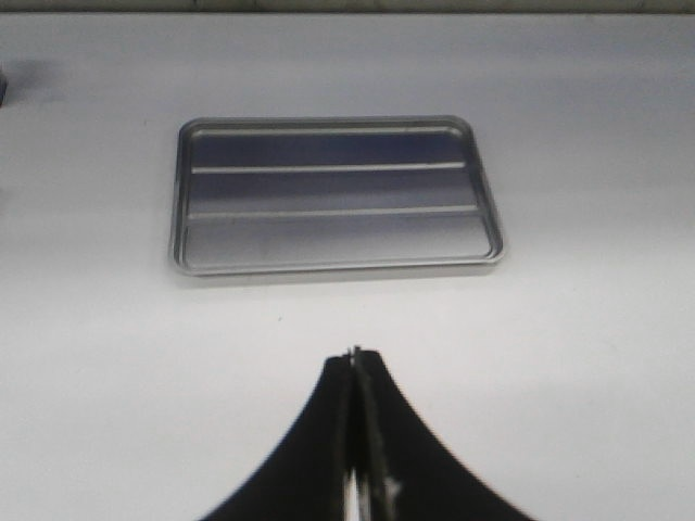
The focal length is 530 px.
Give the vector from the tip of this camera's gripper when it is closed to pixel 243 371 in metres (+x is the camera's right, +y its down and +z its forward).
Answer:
(-0.065, 0.044, 0.215)

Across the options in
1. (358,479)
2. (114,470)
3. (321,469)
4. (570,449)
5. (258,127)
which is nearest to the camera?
(321,469)

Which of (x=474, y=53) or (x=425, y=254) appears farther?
(x=474, y=53)

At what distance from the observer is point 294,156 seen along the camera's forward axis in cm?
42.6

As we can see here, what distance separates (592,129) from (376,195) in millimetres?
212

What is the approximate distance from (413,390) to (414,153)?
0.646ft

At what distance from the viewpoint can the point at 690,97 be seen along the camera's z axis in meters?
0.51

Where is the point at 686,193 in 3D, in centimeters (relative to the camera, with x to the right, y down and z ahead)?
(28.0, -4.5, 44.1)

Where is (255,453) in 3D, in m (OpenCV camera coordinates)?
(-0.050, 0.117, 0.306)

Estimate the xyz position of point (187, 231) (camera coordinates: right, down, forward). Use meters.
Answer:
(-0.111, -0.012, 0.381)

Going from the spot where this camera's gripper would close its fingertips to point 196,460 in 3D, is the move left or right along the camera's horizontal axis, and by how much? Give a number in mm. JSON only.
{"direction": "left", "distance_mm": 86}

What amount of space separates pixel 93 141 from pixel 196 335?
19.0cm

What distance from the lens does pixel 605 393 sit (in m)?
0.34

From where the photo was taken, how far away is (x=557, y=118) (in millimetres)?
477

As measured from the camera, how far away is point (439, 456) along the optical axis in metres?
0.07

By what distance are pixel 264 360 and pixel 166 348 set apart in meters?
0.06

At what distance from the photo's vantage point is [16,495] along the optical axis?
285 mm

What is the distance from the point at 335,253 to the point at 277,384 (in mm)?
102

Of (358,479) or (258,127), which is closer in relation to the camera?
(358,479)

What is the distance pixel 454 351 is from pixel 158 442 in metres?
0.19

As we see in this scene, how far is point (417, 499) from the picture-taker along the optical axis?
65 millimetres

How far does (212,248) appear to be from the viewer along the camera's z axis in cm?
37.6

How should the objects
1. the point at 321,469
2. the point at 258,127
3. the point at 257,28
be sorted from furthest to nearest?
the point at 257,28
the point at 258,127
the point at 321,469

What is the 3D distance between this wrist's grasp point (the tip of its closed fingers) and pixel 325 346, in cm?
23.1

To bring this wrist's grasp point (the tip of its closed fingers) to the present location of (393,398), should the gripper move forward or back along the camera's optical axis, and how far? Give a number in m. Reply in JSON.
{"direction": "back", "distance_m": 0.025}

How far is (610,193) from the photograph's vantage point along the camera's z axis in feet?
1.43

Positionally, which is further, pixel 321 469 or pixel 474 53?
pixel 474 53
